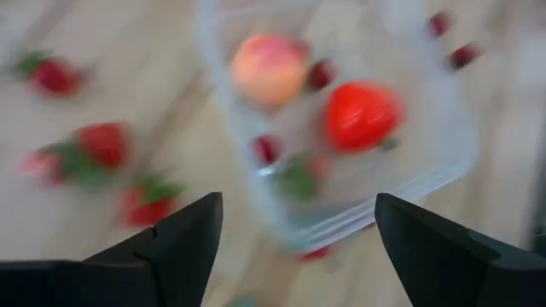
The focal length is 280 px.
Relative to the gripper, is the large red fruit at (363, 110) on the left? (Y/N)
N
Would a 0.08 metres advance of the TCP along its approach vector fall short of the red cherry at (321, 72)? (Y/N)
Y
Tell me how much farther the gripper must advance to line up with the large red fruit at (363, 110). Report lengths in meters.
around 0.114 metres
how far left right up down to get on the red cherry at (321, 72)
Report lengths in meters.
right 0.029 metres / up 0.042 metres
